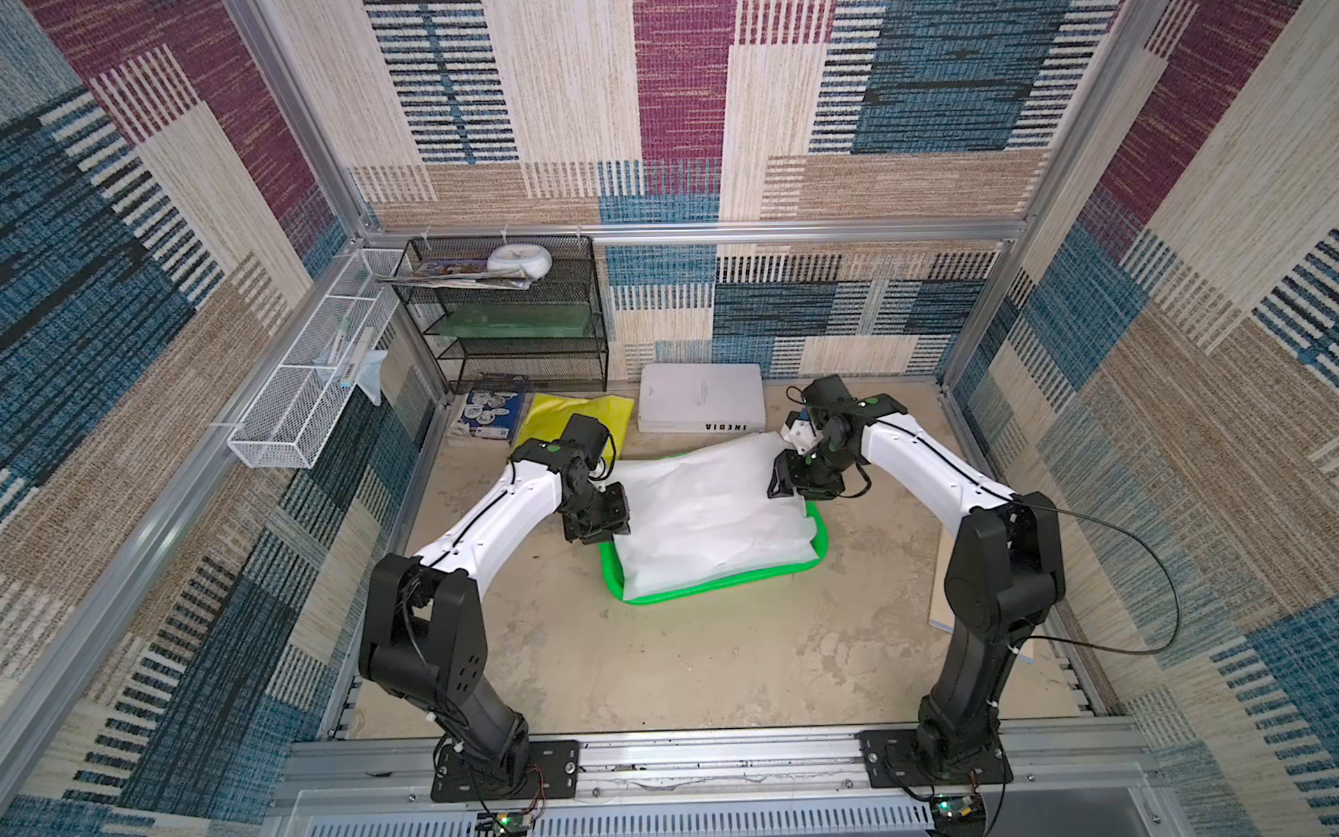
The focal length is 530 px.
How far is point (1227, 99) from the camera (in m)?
0.623
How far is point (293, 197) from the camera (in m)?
0.798
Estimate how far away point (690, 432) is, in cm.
114.0
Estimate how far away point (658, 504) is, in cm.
91.3
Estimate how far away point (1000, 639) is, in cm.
52.7
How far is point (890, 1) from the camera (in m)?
0.711
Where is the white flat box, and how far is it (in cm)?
(677, 397), 115.4 cm
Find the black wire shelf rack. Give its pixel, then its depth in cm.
(515, 313), 108.7 cm
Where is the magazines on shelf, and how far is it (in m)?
(461, 271), 0.944 m
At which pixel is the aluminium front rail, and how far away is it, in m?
(739, 784), 0.739 m
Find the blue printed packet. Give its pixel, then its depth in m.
(492, 415), 1.139 m
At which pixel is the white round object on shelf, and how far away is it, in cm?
(534, 261), 90.1 cm
